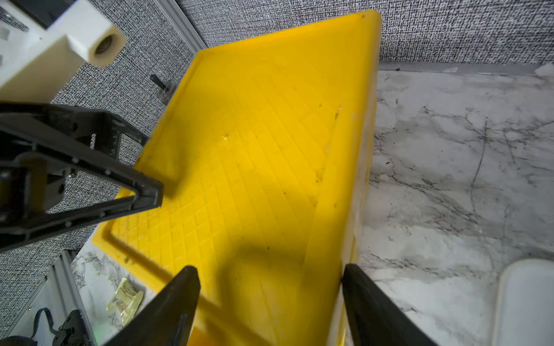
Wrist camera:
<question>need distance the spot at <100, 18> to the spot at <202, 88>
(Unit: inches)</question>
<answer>Approx. 3.1in</answer>
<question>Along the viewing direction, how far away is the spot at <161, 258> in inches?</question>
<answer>Approx. 5.0in</answer>
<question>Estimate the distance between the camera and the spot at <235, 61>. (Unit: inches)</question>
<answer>Approx. 7.0in</answer>
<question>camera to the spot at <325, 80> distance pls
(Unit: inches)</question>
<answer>Approx. 5.0in</answer>
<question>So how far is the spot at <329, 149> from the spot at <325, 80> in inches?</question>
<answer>Approx. 1.9in</answer>
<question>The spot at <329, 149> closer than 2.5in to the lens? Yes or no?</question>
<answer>No</answer>
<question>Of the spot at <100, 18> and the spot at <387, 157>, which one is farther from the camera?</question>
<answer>The spot at <387, 157></answer>
